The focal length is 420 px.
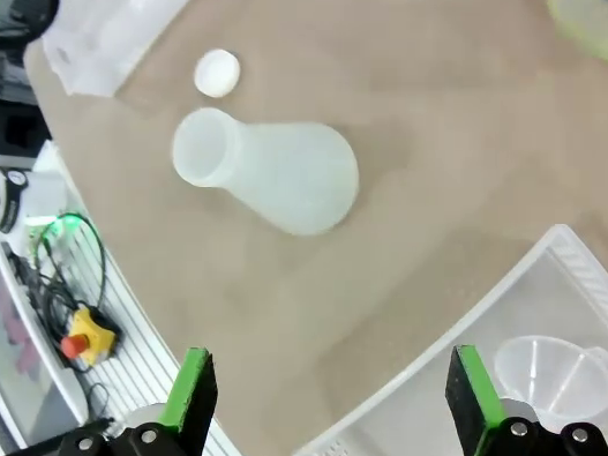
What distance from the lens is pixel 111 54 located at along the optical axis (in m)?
0.472

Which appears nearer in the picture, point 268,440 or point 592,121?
point 592,121

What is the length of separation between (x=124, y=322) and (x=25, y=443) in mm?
551

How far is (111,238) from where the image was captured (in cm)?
51.5

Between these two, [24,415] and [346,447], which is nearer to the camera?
[346,447]

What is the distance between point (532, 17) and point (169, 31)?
42.6 centimetres

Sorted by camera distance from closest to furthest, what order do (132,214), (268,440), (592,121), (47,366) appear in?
1. (592,121)
2. (268,440)
3. (132,214)
4. (47,366)

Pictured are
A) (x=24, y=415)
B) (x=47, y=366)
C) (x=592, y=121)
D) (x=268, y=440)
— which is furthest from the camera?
(x=24, y=415)

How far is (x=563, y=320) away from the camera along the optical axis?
0.986 ft

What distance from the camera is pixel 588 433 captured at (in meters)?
0.082

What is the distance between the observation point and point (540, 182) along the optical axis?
312 mm

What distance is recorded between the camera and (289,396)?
0.403 m

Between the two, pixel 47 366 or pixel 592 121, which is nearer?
pixel 592 121

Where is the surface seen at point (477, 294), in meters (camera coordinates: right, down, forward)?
(0.148, 0.057, 0.333)

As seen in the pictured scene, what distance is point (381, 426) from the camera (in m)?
0.363

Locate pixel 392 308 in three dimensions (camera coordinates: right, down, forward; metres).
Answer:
(0.080, 0.072, 0.364)

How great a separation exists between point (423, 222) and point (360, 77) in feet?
0.492

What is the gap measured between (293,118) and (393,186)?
12.3 centimetres

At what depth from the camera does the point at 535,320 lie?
0.311m

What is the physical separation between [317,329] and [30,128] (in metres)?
2.227

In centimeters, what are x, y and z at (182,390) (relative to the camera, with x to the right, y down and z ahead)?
(-3.8, 5.0, 11.8)

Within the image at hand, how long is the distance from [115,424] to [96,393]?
3.22 inches

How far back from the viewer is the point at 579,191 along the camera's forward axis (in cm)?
29.8
